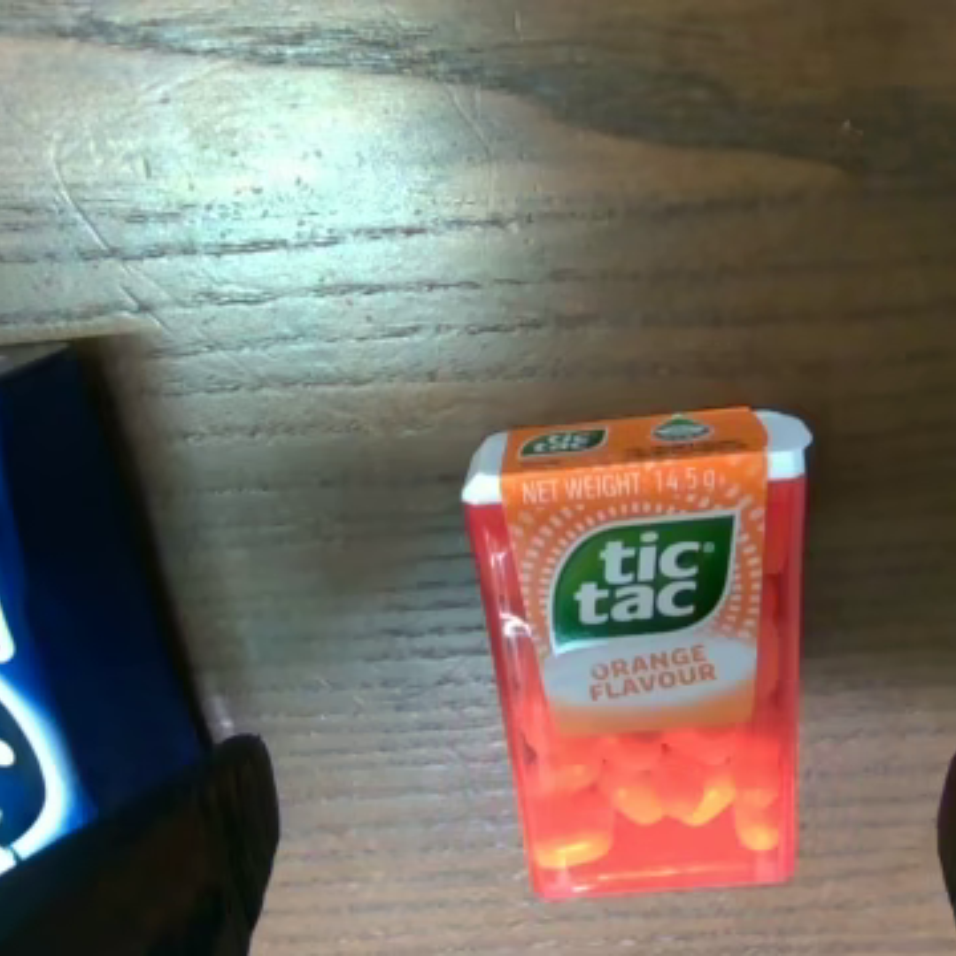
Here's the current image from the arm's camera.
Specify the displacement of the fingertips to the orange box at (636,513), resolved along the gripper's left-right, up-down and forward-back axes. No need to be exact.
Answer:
right: 0cm, then up: 3cm, then forward: 1cm
